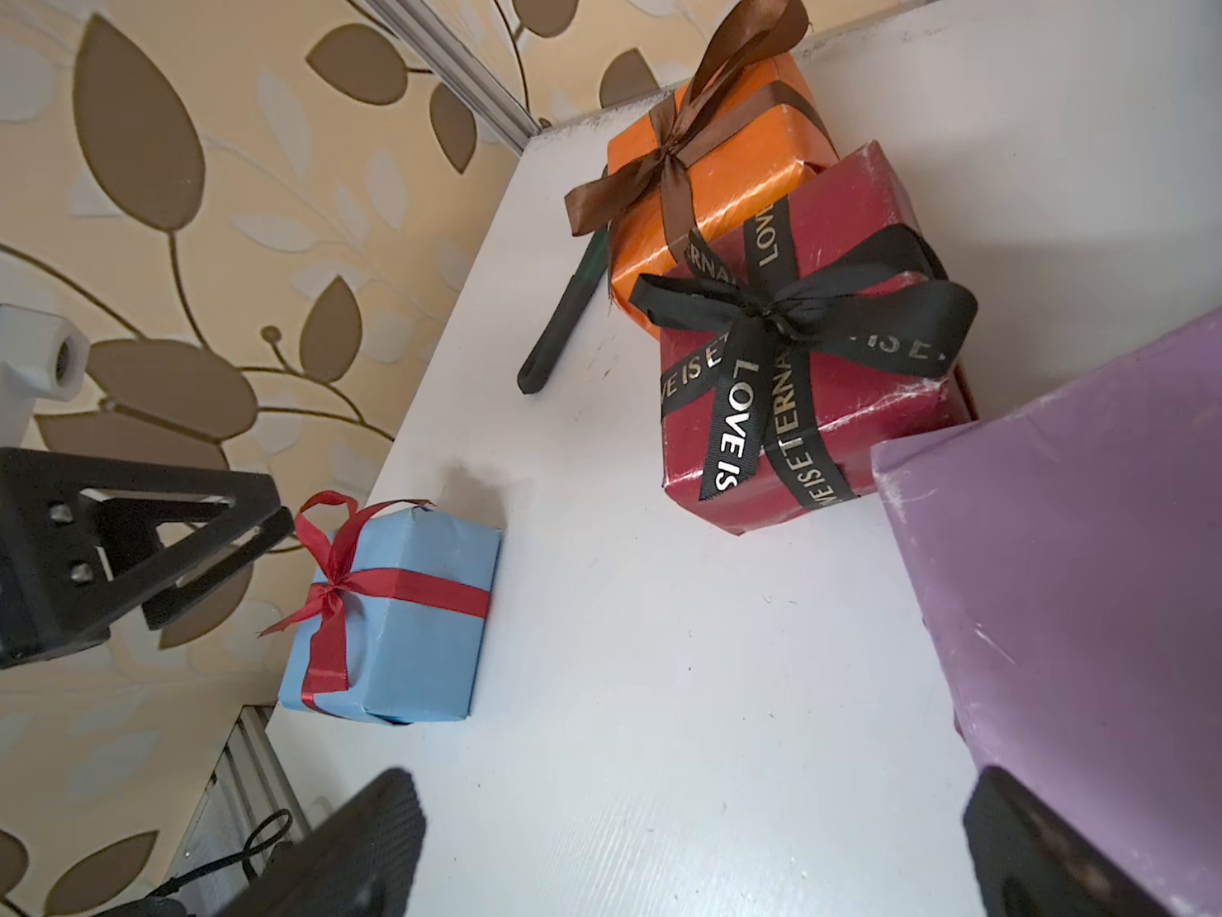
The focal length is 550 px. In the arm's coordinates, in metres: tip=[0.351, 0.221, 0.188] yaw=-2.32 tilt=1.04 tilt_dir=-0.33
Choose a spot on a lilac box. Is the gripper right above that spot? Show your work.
Lilac box: at (1164, 558)
Where the gripper would land: (934, 786)
Gap right in the image ≈ 0.085 m
Gap up in the image ≈ 0.054 m
Image right, in the arm's axes = (cos(yaw), sin(yaw)) = (cos(-2.32), sin(-2.32)) = (-0.681, -0.732)
Image up, in the arm's axes = (-sin(yaw), cos(yaw)) = (0.732, -0.681)
Move = gap right × image right + gap up × image up = 0.085 × (-0.681, -0.732) + 0.054 × (0.732, -0.681) = (-0.018, -0.099) m
New position = tip + move = (0.351, 0.221) + (-0.018, -0.099) = (0.333, 0.122) m
Distance to move = √((-0.018)² + (-0.099)²) = 0.101 m
Lined up (within 0.02 m)? 0.101 ≥ 0.02, so no
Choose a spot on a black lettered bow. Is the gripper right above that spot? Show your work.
Black lettered bow: at (789, 312)
Where the gripper would land: (934, 786)
Gap right in the image ≈ -0.012 m
Gap up in the image ≈ 0.177 m
Image right, in the arm's axes = (cos(yaw), sin(yaw)) = (cos(-2.32), sin(-2.32)) = (-0.681, -0.732)
Image up, in the arm's axes = (-sin(yaw), cos(yaw)) = (0.732, -0.681)
Move = gap right × image right + gap up × image up = -0.012 × (-0.681, -0.732) + 0.177 × (0.732, -0.681) = (0.138, -0.112) m
New position = tip + move = (0.351, 0.221) + (0.138, -0.112) = (0.489, 0.109) m
Distance to move = √(0.138² + (-0.112)²) = 0.178 m
Lined up (within 0.02 m)? 0.178 ≥ 0.02, so no
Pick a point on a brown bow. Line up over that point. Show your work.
Brown bow: at (672, 147)
Where the gripper would land: (934, 786)
Gap right in the image ≈ -0.077 m
Gap up in the image ≈ 0.329 m
Image right, in the arm's axes = (cos(yaw), sin(yaw)) = (cos(-2.32), sin(-2.32)) = (-0.681, -0.732)
Image up, in the arm's axes = (-sin(yaw), cos(yaw)) = (0.732, -0.681)
Move = gap right × image right + gap up × image up = -0.077 × (-0.681, -0.732) + 0.329 × (0.732, -0.681) = (0.293, -0.168) m
New position = tip + move = (0.351, 0.221) + (0.293, -0.168) = (0.644, 0.053) m
Distance to move = √(0.293² + (-0.168)²) = 0.338 m
Lined up before the move (within 0.02 m)? 0.338 ≥ 0.02, so no
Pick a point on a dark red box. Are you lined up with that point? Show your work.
Dark red box: at (908, 406)
Where the gripper would land: (934, 786)
Gap right in the image ≈ 0.028 m (measured in the arm's xy plane; from this camera angle, the point appears left of the landing spot)
Gap up in the image ≈ 0.122 m
Image right, in the arm's axes = (cos(yaw), sin(yaw)) = (cos(-2.32), sin(-2.32)) = (-0.681, -0.732)
Image up, in the arm's axes = (-sin(yaw), cos(yaw)) = (0.732, -0.681)
Move = gap right × image right + gap up × image up = 0.028 × (-0.681, -0.732) + 0.122 × (0.732, -0.681) = (0.070, -0.104) m
New position = tip + move = (0.351, 0.221) + (0.070, -0.104) = (0.421, 0.117) m
Distance to move = √(0.070² + (-0.104)²) = 0.125 m
Lined up (within 0.02 m)? 0.125 ≥ 0.02, so no
